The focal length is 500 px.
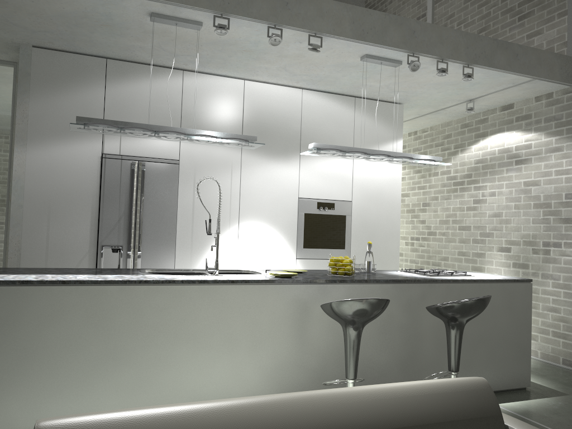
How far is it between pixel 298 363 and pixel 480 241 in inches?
150

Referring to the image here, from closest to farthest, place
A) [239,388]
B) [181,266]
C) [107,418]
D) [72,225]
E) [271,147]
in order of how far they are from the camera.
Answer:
[107,418] → [239,388] → [72,225] → [181,266] → [271,147]

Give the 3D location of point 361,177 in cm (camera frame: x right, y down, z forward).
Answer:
(91, -45, 600)

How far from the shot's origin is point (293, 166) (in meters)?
5.67

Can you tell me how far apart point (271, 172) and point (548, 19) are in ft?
11.8

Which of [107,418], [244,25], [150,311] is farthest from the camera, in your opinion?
[244,25]

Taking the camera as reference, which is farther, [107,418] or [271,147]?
[271,147]

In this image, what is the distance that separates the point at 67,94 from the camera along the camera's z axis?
479cm

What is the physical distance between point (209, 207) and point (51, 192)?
60.4 inches

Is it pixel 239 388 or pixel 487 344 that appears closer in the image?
pixel 239 388

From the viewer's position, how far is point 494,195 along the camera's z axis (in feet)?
20.5

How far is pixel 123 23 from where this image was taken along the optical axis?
4116 mm

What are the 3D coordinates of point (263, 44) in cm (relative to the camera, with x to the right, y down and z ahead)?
(-20, -153, 447)

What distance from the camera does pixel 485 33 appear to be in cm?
651

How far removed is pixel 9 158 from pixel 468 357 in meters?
4.87

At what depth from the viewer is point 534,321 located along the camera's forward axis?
18.4ft

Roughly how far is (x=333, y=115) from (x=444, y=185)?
7.38 ft

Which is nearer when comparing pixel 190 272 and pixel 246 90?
pixel 190 272

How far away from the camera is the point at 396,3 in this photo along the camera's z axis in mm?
8466

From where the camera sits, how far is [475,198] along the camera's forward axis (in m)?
6.55

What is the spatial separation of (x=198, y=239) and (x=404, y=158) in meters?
2.26

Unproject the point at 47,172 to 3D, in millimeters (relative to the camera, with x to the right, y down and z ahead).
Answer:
(-2265, -396, 4711)

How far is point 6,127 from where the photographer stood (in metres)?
5.16
